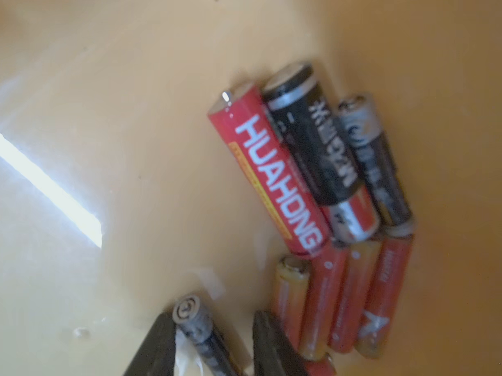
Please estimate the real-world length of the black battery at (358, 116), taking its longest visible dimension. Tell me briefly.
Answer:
About 4.3 centimetres, I think.
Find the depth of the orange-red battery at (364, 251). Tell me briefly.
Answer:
Approximately 8.2 centimetres.
